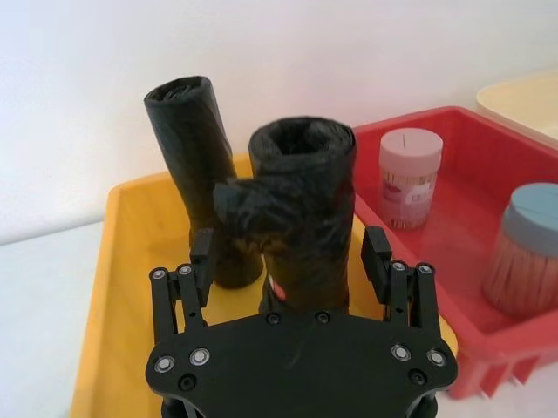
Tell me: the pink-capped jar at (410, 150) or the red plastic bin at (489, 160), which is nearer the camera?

Should be the pink-capped jar.

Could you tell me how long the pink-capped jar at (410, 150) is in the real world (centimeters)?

I make the pink-capped jar at (410, 150) about 9.4 cm.

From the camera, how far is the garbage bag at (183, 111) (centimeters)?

19.6 cm, roughly.

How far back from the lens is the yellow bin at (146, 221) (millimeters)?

About 345 mm from the camera.

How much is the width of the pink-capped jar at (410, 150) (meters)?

About 0.047 m, judging by the image.

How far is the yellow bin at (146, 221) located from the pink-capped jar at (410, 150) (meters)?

Approximately 0.259 m.

